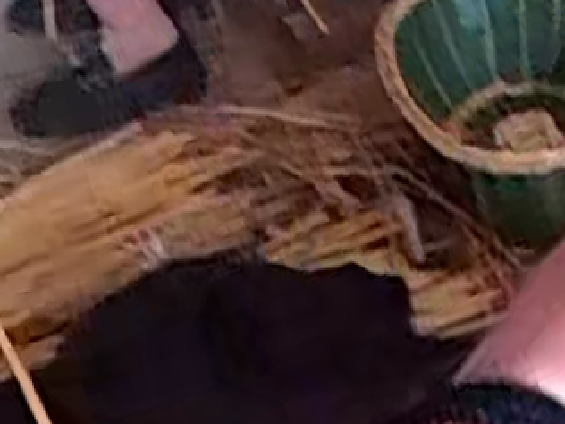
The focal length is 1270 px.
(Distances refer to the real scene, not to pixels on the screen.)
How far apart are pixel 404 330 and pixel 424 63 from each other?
0.497 m

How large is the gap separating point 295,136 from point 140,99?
211mm

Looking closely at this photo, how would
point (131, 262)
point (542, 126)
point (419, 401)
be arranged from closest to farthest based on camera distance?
point (419, 401)
point (131, 262)
point (542, 126)

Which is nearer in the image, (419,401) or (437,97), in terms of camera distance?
(419,401)

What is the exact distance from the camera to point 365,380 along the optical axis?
121.6 cm

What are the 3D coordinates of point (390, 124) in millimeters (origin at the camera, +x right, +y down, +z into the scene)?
(143, -116, 1668)

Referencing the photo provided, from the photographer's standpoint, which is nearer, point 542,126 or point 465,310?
point 465,310

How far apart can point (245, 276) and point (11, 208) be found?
322 millimetres

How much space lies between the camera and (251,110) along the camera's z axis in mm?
1723

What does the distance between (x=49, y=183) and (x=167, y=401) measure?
1.382 ft

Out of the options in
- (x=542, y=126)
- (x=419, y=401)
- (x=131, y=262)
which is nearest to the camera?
(x=419, y=401)

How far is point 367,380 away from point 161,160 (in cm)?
44.2

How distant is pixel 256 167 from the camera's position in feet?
5.230

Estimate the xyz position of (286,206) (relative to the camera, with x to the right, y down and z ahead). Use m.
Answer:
(0.006, -0.007, 1.521)

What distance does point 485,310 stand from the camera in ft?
4.260

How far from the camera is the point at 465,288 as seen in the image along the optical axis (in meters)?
1.329

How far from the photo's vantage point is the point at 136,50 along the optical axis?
1.911 meters

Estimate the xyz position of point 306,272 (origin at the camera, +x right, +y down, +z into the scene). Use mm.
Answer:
(25, 62, 1311)

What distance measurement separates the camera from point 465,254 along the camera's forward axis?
1402 millimetres

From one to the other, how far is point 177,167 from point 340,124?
269mm

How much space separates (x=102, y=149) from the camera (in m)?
1.533

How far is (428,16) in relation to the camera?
1621mm

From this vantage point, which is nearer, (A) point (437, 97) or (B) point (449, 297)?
(B) point (449, 297)
